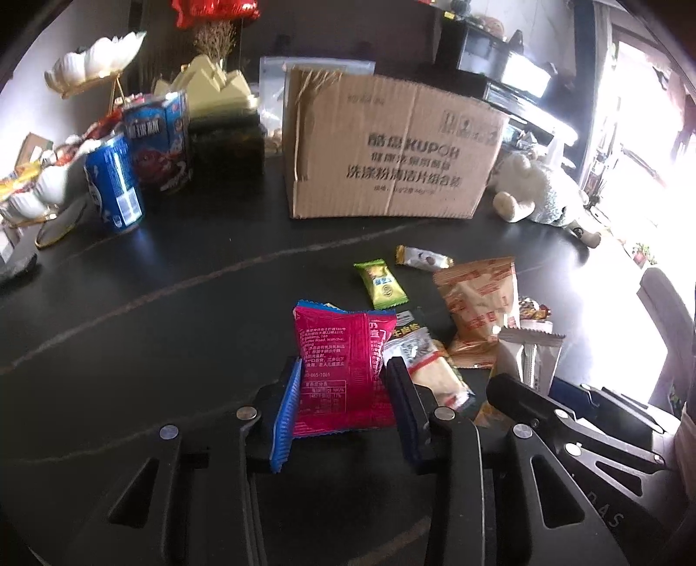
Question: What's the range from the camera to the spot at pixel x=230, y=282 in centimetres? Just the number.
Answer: 20.3

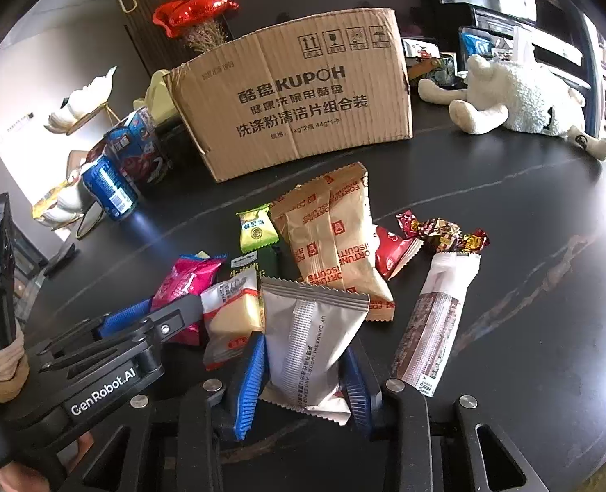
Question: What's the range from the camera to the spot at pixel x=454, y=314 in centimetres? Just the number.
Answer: 10.8

